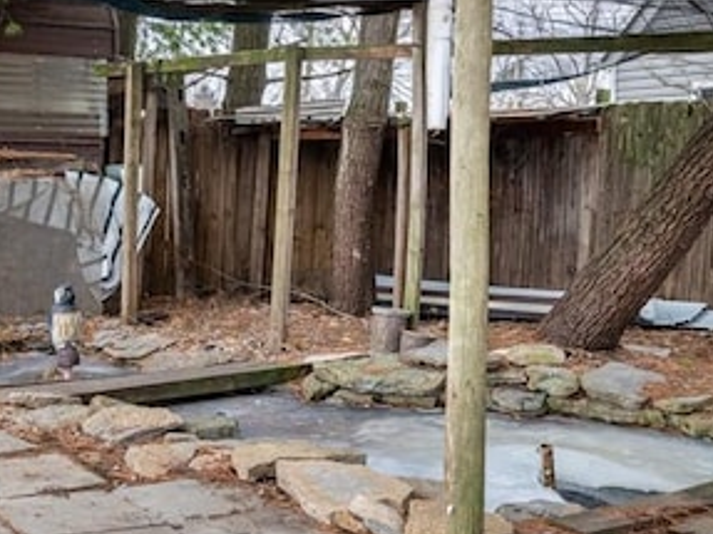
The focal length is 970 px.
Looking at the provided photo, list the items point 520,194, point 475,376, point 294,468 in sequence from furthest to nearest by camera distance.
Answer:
point 520,194 → point 294,468 → point 475,376

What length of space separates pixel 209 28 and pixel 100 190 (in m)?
4.48

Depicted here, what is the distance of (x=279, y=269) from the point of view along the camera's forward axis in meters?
6.58

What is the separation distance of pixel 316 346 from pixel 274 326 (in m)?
0.38

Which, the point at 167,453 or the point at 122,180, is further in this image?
the point at 122,180

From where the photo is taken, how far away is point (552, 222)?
8.93 metres

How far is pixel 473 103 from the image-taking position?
2.97 meters

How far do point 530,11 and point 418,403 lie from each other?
2.81 m

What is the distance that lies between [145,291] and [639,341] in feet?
13.6

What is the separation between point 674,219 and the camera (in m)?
6.73

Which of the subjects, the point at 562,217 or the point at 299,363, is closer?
the point at 299,363

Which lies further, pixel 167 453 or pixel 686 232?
pixel 686 232

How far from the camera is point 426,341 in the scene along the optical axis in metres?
6.74

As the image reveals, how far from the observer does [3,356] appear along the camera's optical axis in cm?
642

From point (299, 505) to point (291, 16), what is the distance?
11.3ft

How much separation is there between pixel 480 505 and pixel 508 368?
3.22 meters

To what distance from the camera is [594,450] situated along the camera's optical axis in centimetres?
505

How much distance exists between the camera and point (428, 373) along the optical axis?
235 inches

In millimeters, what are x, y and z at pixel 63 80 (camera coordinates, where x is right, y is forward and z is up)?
(-2455, 7881, 1560)

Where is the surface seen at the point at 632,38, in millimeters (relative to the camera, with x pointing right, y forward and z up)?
(1658, 6044, 1393)

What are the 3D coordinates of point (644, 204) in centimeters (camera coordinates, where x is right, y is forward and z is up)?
(195, 691, 44)

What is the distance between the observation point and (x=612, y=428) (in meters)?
5.59

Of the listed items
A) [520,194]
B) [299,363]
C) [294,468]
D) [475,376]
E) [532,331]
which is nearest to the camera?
[475,376]
